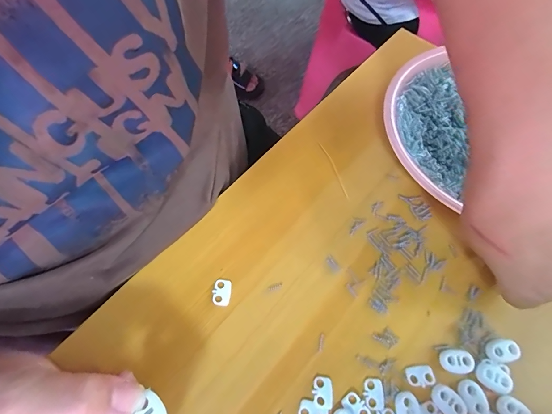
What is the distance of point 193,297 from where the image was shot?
24.2cm

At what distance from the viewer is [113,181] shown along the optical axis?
0.207m

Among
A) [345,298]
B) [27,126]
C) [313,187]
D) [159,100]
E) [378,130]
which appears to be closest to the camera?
[27,126]

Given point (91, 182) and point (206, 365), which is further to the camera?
point (206, 365)

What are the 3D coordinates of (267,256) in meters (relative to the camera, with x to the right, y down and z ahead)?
(-0.007, 0.038, 0.257)

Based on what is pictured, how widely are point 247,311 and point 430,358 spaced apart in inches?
5.15

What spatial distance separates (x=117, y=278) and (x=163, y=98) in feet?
0.416

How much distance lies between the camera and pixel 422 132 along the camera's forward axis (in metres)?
0.299

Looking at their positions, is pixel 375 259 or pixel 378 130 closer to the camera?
pixel 375 259

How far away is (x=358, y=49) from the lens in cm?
73.3

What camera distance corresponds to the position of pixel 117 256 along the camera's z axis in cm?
21.8

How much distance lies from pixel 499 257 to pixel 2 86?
265 mm

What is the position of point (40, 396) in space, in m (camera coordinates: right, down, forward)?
(-0.105, 0.085, 0.143)

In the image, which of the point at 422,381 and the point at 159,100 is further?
the point at 422,381

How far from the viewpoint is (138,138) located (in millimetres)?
199

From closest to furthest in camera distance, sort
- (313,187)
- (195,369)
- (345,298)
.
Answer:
1. (195,369)
2. (345,298)
3. (313,187)

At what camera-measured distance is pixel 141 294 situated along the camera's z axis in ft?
0.787

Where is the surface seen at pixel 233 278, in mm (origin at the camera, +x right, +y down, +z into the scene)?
(-33, 54, 248)

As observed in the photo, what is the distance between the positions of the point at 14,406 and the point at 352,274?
21.2 cm

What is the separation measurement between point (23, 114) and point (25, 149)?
0.67 inches

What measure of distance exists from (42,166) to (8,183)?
0.66 inches

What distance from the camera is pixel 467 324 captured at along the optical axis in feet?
0.818

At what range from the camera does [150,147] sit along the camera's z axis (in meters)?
0.213
